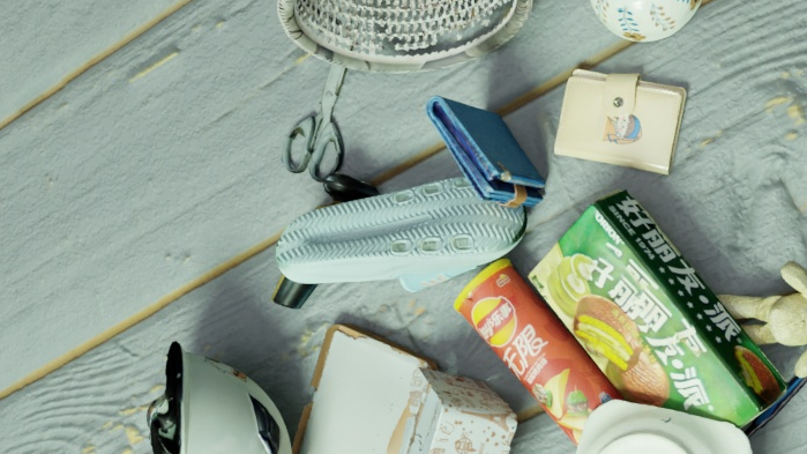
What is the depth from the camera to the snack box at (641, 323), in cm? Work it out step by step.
Opposite edges: (576, 222), (746, 428)
Actual size across the view ≈ 24.5 cm
Size in the image = √((746 - 576)² + (428 - 222)²) = 267 px
Focal length ≈ 1060 px
Distance from the camera = focal length · actual size / size in the image = 1060 · 24.5 / 267 = 97.3 cm
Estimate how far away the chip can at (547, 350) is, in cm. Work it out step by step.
Opposite edges: (474, 276), (593, 411)
Actual size across the view ≈ 17.3 cm
Size in the image = √((593 - 474)² + (411 - 276)²) = 180 px
Distance from the camera = focal length · actual size / size in the image = 1060 · 17.3 / 180 = 101.9 cm
